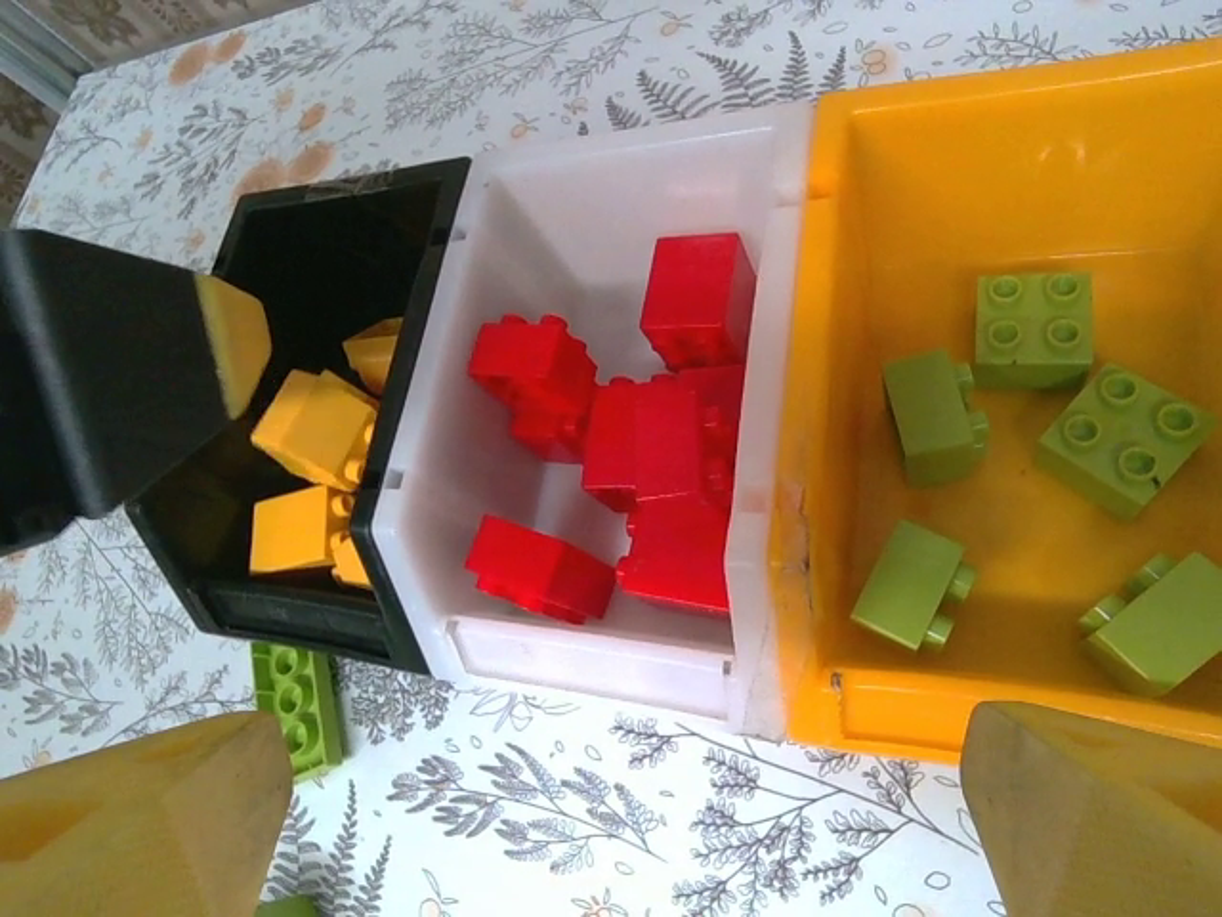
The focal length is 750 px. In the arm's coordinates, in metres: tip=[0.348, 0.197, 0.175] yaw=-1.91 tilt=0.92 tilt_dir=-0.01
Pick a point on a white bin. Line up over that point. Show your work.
White bin: at (554, 230)
Where the gripper would land: (828, 765)
Error right in the image: about -0.069 m
Error up in the image: about 0.189 m
Image right, in the arm's axes = (cos(yaw), sin(yaw)) = (cos(-1.91), sin(-1.91)) = (-0.333, -0.943)
Image up, in the arm's axes = (-sin(yaw), cos(yaw)) = (0.943, -0.333)
Move = error right * image right + error up * image up = -0.069 * (-0.333, -0.943) + 0.189 * (0.943, -0.333) = (0.201, 0.002) m
Target = tip + move = (0.348, 0.197) + (0.201, 0.002) = (0.549, 0.199) m
Length of the move = sqrt(0.201^2 + 0.002^2) = 0.201 m
Lined up before the move (within 0.02 m)? 0.201 >= 0.02, so no
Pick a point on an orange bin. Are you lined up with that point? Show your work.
Orange bin: at (919, 153)
Where the gripper would land: (828, 765)
Error right in the image: about 0.059 m
Error up in the image: about 0.162 m
Image right, in the arm's axes = (cos(yaw), sin(yaw)) = (cos(-1.91), sin(-1.91)) = (-0.333, -0.943)
Image up, in the arm's axes = (-sin(yaw), cos(yaw)) = (0.943, -0.333)
Move = error right * image right + error up * image up = 0.059 * (-0.333, -0.943) + 0.162 * (0.943, -0.333) = (0.133, -0.110) m
Target = tip + move = (0.348, 0.197) + (0.133, -0.110) = (0.481, 0.087) m
Length of the move = sqrt(0.133^2 + (-0.110)^2) = 0.173 m
Lined up (within 0.02 m)? 0.173 >= 0.02, so no
